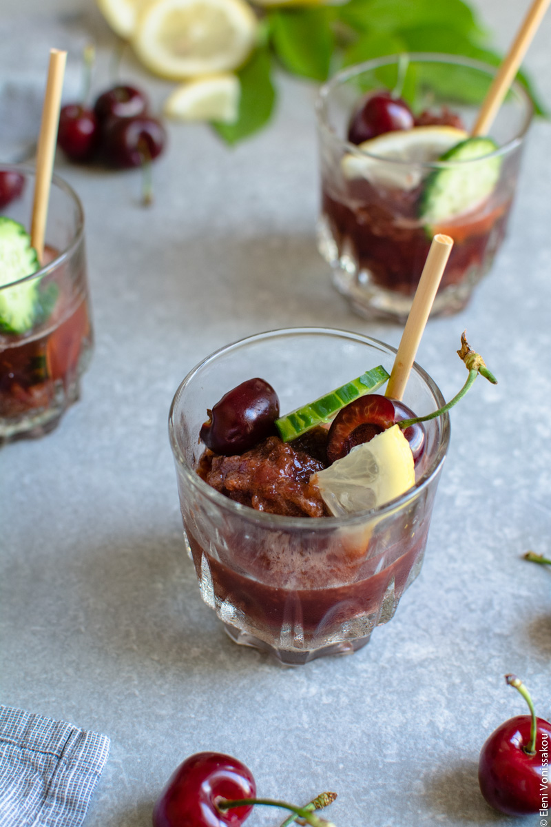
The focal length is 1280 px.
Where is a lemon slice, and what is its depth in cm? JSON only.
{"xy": [400, 156], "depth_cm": 50.2}
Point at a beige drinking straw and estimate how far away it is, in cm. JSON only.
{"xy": [47, 148], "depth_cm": 43.6}
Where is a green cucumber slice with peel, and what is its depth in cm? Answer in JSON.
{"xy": [328, 404], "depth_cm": 37.2}
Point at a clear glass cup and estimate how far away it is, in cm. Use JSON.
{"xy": [297, 553], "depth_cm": 35.6}
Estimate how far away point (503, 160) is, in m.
0.481
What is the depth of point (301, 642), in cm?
38.5
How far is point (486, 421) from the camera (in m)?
0.485
